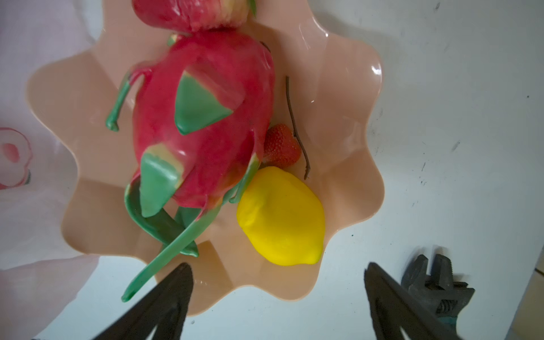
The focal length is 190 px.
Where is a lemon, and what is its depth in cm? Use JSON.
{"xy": [279, 215], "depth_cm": 15.5}
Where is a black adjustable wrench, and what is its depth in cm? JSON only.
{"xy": [432, 282], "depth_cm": 24.0}
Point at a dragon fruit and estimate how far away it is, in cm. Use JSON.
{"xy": [205, 123], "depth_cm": 10.4}
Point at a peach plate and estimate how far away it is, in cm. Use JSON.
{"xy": [338, 88], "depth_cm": 16.2}
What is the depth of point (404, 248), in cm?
24.1
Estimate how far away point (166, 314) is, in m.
0.080
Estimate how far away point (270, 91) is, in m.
0.139
